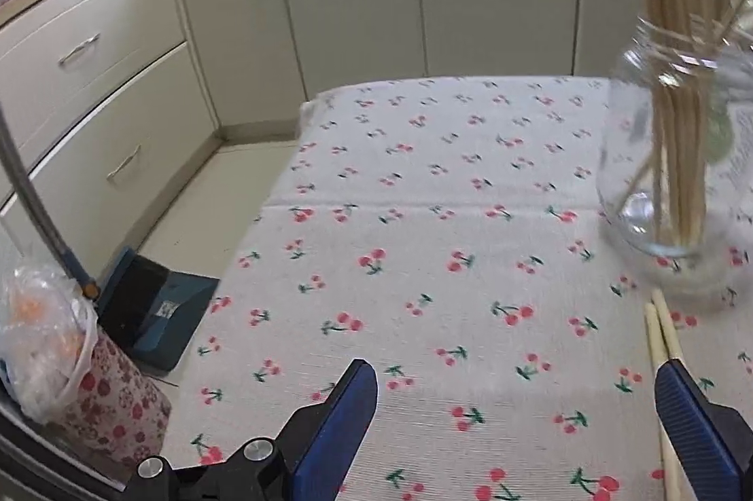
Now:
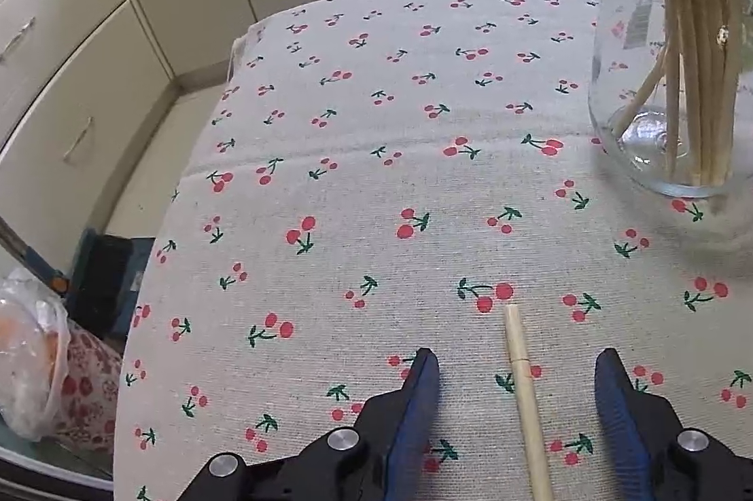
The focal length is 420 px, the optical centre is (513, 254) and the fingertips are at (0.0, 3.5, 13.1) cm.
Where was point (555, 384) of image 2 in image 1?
[560, 376]
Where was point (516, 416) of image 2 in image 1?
[530, 396]
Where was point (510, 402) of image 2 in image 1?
[526, 386]
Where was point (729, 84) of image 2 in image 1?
[699, 169]
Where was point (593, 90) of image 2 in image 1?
[602, 176]
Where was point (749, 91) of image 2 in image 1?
[725, 175]
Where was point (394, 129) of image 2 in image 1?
[447, 194]
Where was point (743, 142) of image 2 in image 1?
[717, 216]
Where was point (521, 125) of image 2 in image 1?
[546, 200]
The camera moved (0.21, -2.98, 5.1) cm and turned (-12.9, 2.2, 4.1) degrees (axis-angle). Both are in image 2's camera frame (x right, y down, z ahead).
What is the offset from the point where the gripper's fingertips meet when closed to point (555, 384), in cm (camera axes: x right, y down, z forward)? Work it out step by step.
In image 1: (560, 376)
Lens distortion: small
Corrected for the turn = (560, 376) rotated by (12.9, -2.2, -4.1) degrees = (547, 275)
Disparity in y = 275 - 384 = -109 px
Pixels from centre = 275 - 254 = 21 px
Depth = (focal length * move down - pixels from centre * move ahead) / disparity = (420 * (-2.98) - 21 * 5.1) / (-109) = (-1251.6 - 107.1) / (-109) = -1358.7 / (-109) = 12.5 cm
Right of the camera = (x - centre x) * depth / focal length = (555 - 513) * 12.5 / 420 = 1.2 cm
Down from the camera = (y - centre y) * depth / focal length = (384 - 254) * 12.5 / 420 = 3.9 cm
Offset = (right, down, depth) - fingertips = (1.2, 3.9, 12.5) - (0.0, 3.5, 13.1) = (1.2, 0.4, -0.6) cm
Between the fingers? yes
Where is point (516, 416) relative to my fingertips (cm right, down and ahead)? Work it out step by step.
In image 1: (530, 396)
Lens distortion: small
Corrected for the turn = (530, 396) rotated by (12.9, -2.2, -4.1) degrees = (520, 296)
Disparity in y = 296 - 416 = -120 px
Pixels from centre = 296 - 254 = 42 px
Depth = (focal length * move down - pixels from centre * move ahead) / disparity = (420 * (-2.98) - 42 * 5.1) / (-120) = (-1251.6 - 214.2) / (-120) = -1465.8 / (-120) = 12.2 cm
Right of the camera ~ 0.1 cm
Down from the camera ~ 5.0 cm
Offset = (right, down, depth) - fingertips = (0.1, 5.0, 12.2) - (0.0, 3.5, 13.1) = (0.1, 1.5, -0.9) cm
Between the fingers? maybe
